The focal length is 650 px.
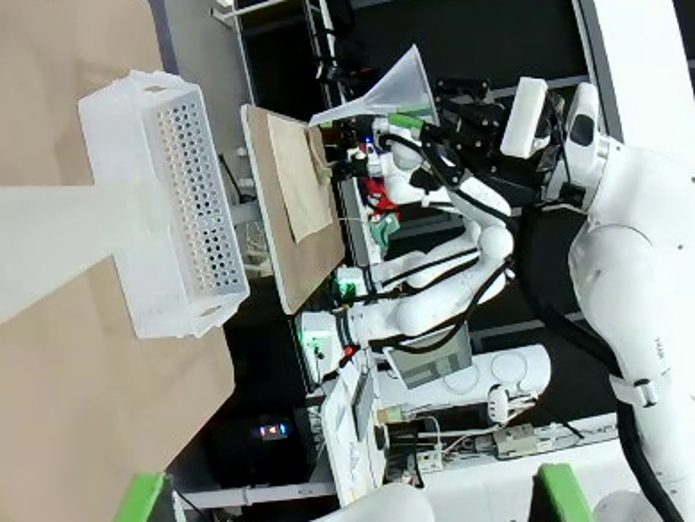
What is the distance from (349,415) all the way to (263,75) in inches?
128.18

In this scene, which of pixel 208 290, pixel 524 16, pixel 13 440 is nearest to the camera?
pixel 13 440

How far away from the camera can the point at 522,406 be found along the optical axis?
2.89 m

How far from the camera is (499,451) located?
449.8cm

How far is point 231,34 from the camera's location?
4564 mm

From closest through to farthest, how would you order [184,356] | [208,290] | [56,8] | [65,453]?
[65,453] → [56,8] → [184,356] → [208,290]

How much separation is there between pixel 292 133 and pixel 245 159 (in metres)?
2.08

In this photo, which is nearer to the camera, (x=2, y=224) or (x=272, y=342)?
(x=2, y=224)

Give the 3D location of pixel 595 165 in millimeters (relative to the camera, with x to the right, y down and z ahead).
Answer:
(244, -97, 604)

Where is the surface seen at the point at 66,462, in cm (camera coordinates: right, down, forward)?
(-24.1, 16.8, 49.8)

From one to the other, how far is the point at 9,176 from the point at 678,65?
449.6 cm

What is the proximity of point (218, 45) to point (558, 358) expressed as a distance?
3338 millimetres

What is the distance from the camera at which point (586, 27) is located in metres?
4.13

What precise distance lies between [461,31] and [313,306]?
314.4 centimetres

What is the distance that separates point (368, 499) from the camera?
2.639 ft

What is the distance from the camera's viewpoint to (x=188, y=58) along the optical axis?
3665mm

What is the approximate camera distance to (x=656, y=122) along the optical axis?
13.245 ft

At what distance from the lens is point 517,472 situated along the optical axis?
426.4 cm

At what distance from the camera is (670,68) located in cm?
396.9

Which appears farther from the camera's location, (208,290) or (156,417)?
(208,290)

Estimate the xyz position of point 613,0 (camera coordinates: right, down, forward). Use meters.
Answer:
(1.813, -1.815, 3.960)

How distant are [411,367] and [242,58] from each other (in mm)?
2950
